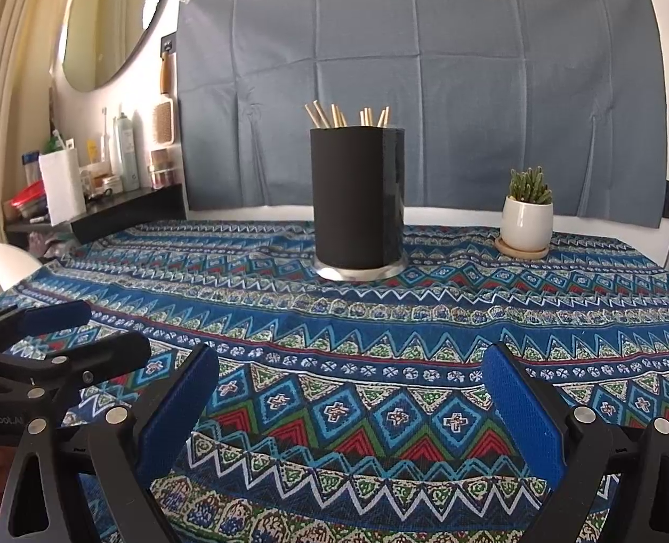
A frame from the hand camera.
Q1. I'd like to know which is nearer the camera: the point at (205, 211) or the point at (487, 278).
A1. the point at (487, 278)

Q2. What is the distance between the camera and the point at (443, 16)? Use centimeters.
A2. about 46.2 cm

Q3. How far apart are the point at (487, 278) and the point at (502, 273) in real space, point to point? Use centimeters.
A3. about 2.2 cm

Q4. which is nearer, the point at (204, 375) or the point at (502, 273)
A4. the point at (204, 375)

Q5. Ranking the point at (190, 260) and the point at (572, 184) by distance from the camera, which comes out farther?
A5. the point at (572, 184)

